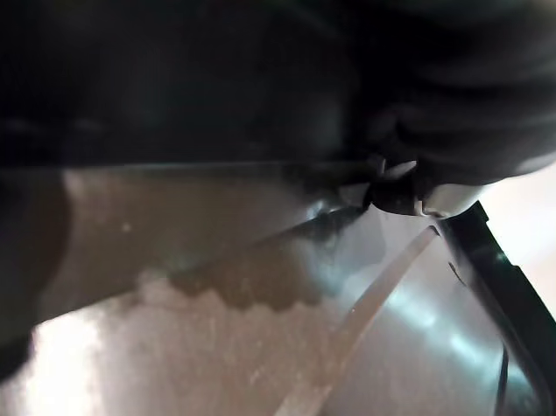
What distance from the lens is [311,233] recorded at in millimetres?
96

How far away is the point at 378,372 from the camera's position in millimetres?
86

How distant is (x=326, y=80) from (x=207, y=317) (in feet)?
0.235

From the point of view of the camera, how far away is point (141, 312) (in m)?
0.066

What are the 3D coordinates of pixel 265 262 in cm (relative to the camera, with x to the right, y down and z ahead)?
(-0.4, 1.9, 8.9)

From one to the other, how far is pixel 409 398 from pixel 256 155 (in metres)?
0.100

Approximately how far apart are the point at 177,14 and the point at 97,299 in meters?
0.063

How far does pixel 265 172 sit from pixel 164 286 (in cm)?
5.1

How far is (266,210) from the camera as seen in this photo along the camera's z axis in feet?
0.319

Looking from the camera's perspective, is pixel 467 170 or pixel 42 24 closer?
pixel 42 24

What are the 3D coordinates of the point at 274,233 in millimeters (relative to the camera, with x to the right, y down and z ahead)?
(-1, 10, 96)

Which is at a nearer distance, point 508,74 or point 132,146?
point 508,74

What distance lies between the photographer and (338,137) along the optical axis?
9.0cm

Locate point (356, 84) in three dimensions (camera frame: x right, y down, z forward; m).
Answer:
(0.021, -0.032, 0.069)

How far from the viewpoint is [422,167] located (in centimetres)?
8.1

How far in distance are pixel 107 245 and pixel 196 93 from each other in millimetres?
42

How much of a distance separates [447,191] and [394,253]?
46mm

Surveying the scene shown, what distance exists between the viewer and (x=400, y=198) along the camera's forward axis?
3.85 inches

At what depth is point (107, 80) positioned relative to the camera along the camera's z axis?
0.190 ft

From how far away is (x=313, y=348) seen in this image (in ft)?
0.274
